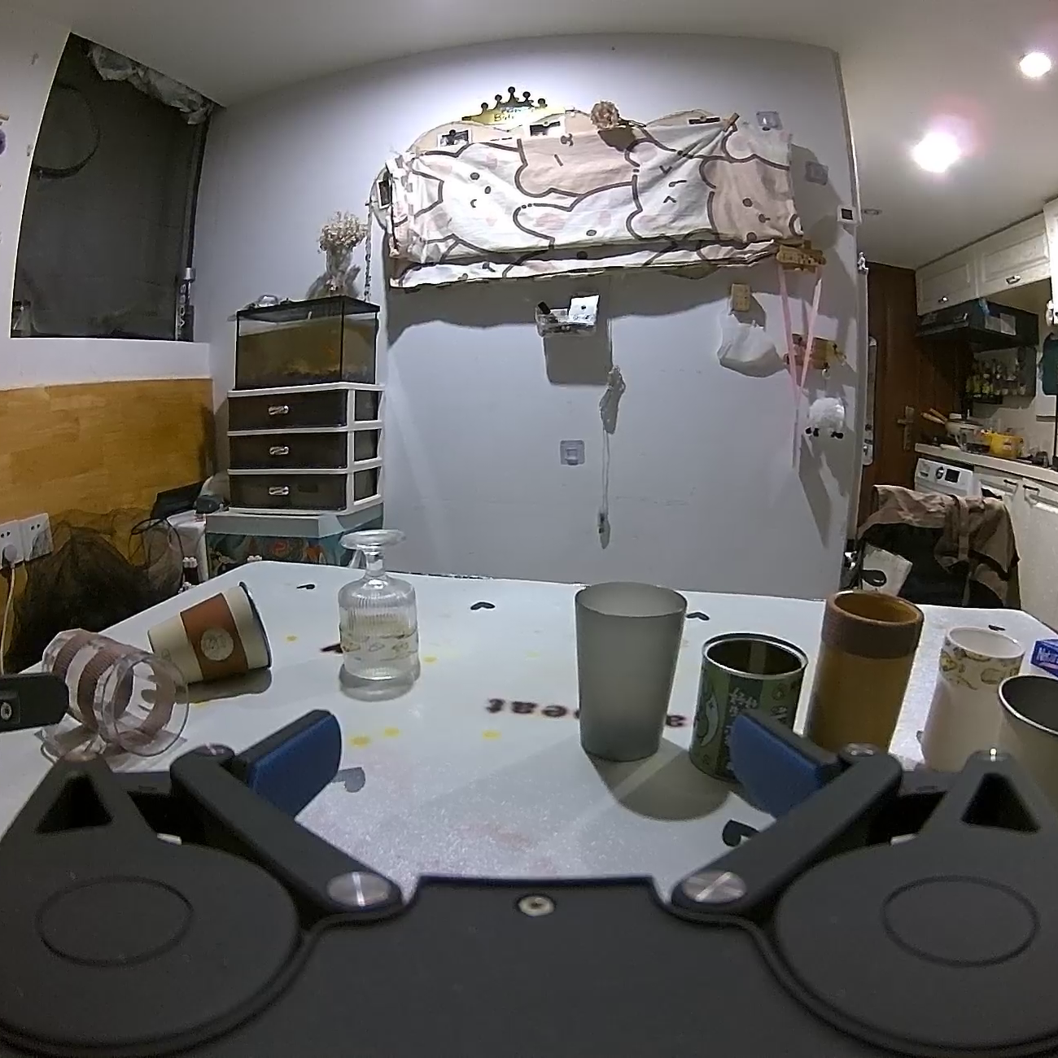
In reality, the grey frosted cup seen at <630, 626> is six centimetres wide.
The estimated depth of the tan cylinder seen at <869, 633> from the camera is thirty-four centimetres.
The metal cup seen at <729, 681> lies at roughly thirty-seven centimetres from the camera.
